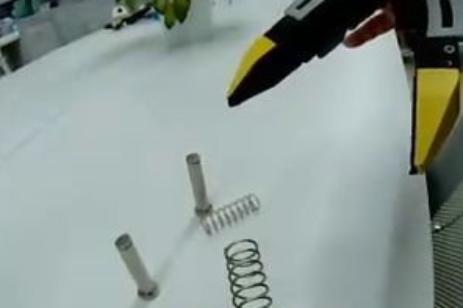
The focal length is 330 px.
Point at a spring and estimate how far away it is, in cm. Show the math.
Position in the image: (238, 210)
Opposite edges: (203, 225), (259, 202)
Size in the image = √((259 - 203)² + (225 - 202)²) = 61 px
Actual size ≈ 5.4 cm
Depth = focal length · actual size / size in the image = 330 · 5.4 / 61 = 29.2 cm
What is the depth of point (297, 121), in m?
0.423
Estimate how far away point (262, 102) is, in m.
0.474
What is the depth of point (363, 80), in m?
0.533
